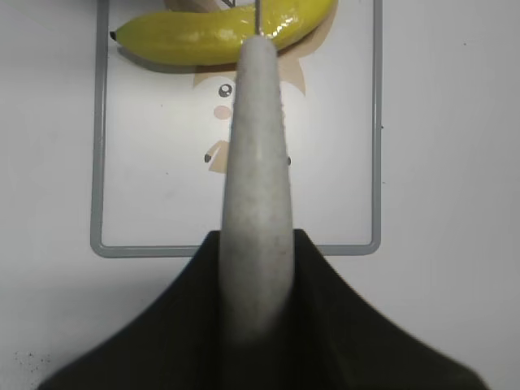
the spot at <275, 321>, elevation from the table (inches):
8.8
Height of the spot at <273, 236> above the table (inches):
8.7
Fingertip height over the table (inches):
7.4
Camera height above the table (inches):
12.2
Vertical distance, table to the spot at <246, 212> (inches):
8.7
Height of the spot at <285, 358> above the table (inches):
8.9
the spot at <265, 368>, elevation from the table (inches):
8.9
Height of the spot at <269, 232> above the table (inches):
8.7
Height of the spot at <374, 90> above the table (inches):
0.0
